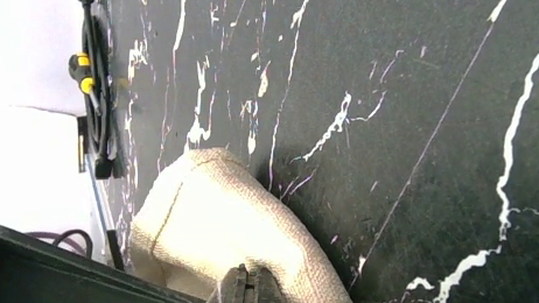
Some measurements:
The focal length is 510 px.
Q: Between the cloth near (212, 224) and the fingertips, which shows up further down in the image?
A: In the image, the fingertips appear further down.
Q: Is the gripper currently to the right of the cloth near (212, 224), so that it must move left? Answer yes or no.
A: Yes
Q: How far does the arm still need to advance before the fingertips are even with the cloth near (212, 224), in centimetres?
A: The approach depth from the fingertips to the cloth near (212, 224) is about 1.4cm.
